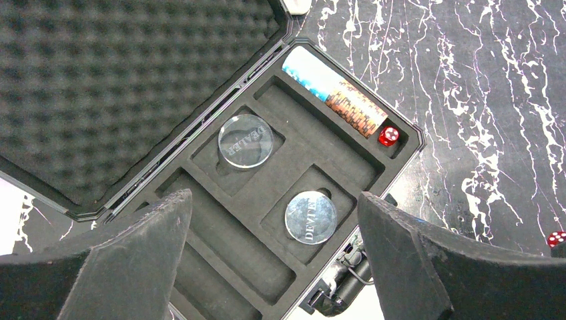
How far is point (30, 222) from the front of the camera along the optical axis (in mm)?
344

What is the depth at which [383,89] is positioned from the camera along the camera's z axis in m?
0.412

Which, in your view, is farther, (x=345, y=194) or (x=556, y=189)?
(x=556, y=189)

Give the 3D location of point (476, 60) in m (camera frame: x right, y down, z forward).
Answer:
(0.303, -0.156, 0.433)

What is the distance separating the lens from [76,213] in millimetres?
287

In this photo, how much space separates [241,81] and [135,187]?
17.1 centimetres

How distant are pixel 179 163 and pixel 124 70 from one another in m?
0.108

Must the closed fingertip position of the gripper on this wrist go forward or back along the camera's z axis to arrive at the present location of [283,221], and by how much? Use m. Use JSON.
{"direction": "forward", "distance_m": 0.166}

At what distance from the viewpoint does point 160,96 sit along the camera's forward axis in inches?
12.27

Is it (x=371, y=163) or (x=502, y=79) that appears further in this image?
(x=502, y=79)

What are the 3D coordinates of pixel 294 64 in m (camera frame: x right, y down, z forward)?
(0.020, -0.119, 0.346)

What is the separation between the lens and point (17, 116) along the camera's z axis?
251 millimetres

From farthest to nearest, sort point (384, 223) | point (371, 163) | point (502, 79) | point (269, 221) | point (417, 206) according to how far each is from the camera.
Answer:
point (502, 79) → point (417, 206) → point (371, 163) → point (269, 221) → point (384, 223)

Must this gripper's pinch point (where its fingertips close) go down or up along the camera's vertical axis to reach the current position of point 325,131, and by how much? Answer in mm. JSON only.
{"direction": "up", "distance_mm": 56}

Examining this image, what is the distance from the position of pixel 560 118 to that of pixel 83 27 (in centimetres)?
61.4

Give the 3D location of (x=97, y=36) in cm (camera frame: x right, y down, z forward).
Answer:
(-16.7, -11.8, 26.5)

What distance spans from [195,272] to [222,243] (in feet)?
0.137

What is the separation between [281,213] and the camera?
0.317m

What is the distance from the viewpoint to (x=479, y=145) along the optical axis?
1.311ft

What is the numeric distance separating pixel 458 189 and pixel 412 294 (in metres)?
0.356

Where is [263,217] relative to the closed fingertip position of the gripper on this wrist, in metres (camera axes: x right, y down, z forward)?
(-0.012, 0.040, 0.158)

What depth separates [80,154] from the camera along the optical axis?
0.940 feet

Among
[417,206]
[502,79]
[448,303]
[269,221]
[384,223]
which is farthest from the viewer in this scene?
[502,79]

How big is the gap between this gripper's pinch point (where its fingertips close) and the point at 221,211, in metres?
0.187

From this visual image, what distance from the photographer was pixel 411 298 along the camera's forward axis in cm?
8.9

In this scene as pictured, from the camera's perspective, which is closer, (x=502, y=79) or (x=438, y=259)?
(x=438, y=259)

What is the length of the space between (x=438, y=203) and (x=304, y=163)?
196 millimetres
